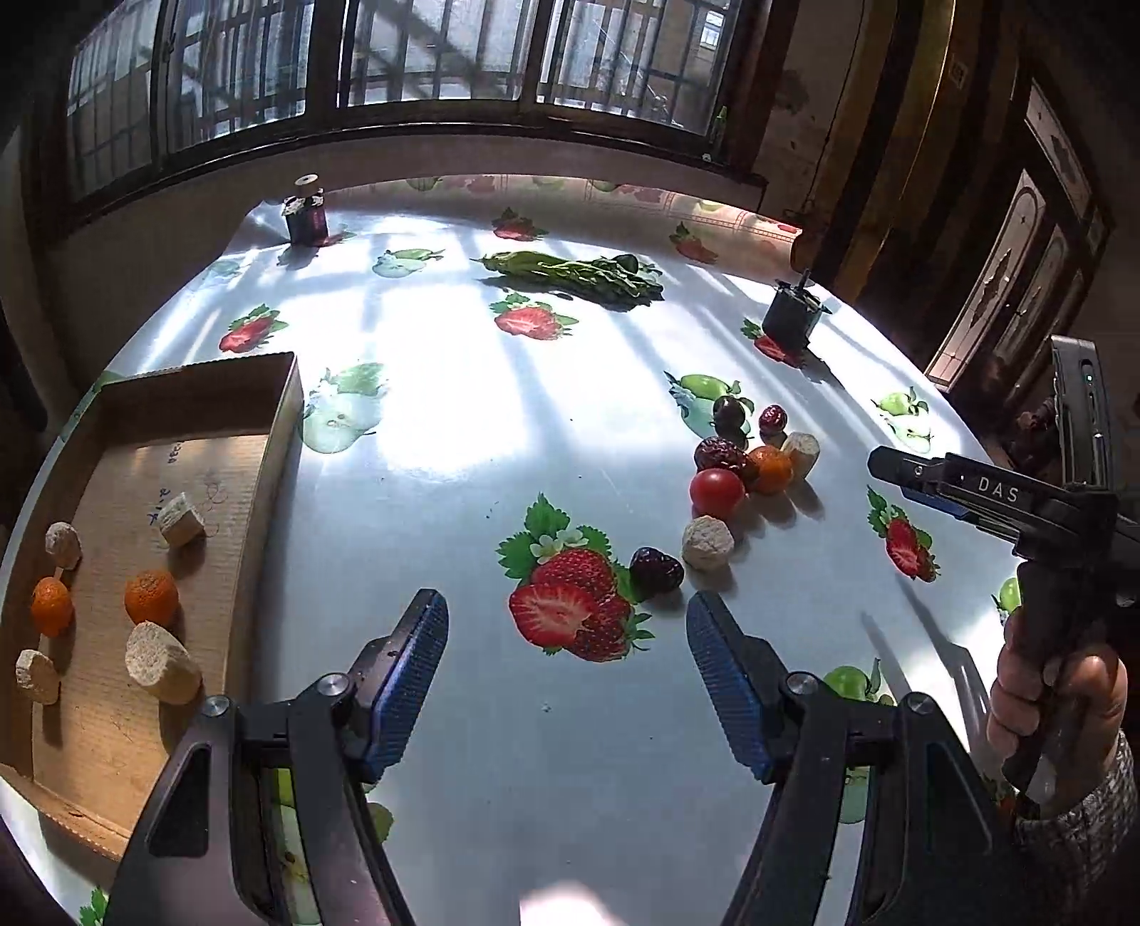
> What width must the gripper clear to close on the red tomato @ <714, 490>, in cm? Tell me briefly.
Just about 3.0 centimetres.
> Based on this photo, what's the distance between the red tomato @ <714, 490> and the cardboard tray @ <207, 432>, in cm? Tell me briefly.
About 33.1 centimetres.
